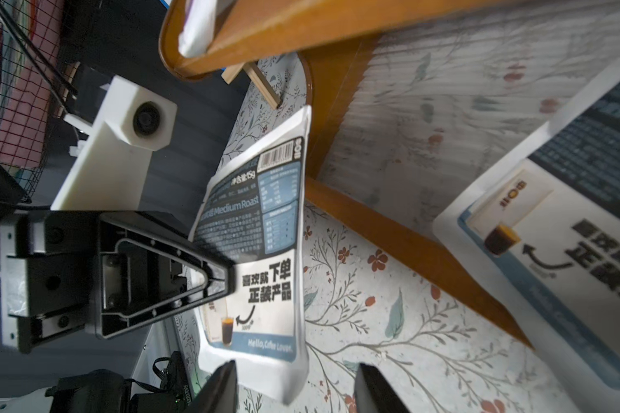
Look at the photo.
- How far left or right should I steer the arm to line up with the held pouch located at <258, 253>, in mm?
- left 21 mm
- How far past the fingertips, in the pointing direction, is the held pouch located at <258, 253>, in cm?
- 4.9 cm
